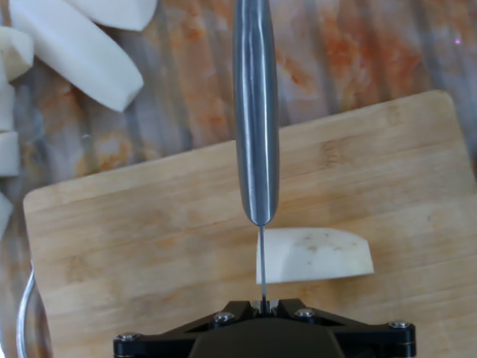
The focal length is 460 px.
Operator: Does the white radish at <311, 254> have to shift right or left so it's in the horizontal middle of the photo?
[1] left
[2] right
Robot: [1]
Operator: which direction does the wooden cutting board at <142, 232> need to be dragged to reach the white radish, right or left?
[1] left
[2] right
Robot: [2]
